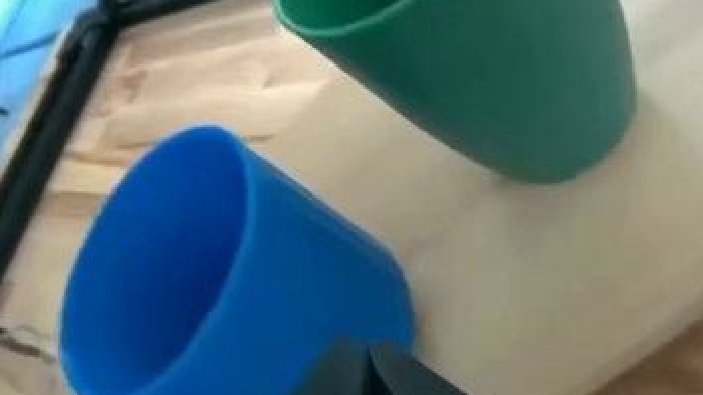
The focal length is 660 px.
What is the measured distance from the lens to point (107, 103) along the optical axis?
24.43 inches

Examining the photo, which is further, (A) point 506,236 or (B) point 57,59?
(B) point 57,59

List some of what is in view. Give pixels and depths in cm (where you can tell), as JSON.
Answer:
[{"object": "blue mug", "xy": [218, 287]}, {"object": "green cup", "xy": [482, 15], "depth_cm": 15.4}]

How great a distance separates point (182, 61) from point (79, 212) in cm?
15.7

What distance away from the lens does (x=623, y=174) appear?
0.698 ft

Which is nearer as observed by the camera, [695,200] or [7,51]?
[695,200]

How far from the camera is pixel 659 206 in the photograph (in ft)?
0.660

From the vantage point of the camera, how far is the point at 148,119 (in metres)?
0.552

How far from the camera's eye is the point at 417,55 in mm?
162

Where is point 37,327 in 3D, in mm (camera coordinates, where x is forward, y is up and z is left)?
(508, -104, 254)

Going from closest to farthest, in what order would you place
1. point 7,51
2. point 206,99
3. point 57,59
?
point 206,99
point 57,59
point 7,51

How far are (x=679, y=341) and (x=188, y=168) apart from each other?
0.171 metres

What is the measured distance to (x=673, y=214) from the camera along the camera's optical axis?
197 mm

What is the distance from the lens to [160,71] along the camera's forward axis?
57.8cm

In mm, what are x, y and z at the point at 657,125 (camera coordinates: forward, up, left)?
(213, 22, -96)

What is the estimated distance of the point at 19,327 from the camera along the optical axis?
1.737 feet

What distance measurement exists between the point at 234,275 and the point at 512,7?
3.56 inches

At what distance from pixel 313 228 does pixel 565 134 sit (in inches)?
3.15
